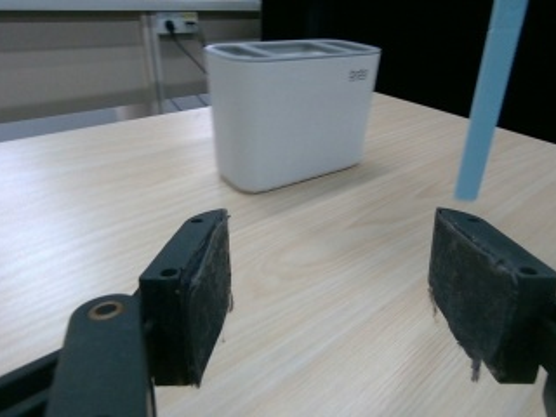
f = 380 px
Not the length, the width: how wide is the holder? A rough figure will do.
about 0.14 m
